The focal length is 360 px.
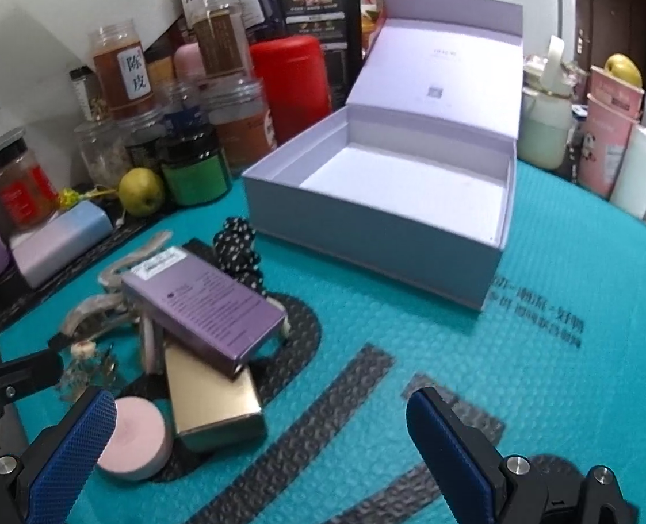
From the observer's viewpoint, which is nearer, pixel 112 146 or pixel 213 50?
pixel 213 50

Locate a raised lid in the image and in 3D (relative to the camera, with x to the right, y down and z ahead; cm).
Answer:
[441, 64], at (17.2, -26.7, 41.2)

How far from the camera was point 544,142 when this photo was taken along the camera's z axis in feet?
1.323

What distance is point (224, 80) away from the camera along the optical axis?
0.358m

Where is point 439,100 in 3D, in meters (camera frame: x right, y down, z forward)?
(0.151, -0.201, 0.395)

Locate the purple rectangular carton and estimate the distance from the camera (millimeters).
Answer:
(206, 308), 184 millimeters

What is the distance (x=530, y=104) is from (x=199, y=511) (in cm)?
54.3

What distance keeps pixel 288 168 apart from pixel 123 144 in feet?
0.691

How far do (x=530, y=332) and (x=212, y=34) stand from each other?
419mm

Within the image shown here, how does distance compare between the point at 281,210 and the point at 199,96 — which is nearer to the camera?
the point at 281,210

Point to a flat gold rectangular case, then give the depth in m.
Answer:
[210, 403], 0.161 m

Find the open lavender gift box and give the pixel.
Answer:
(383, 205)

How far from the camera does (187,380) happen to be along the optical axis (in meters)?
0.171

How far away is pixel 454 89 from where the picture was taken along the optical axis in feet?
1.289

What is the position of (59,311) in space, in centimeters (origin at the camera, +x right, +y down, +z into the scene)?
(-24.0, 4.4, 25.8)

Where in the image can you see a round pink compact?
(136,443)

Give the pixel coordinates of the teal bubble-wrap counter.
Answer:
(584, 398)

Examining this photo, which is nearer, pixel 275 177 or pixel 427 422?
pixel 427 422

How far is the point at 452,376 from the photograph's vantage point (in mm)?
211

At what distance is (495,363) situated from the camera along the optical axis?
0.214 metres

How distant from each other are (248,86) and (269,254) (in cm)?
20.5

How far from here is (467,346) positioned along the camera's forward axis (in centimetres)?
22.7

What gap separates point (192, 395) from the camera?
0.164 meters
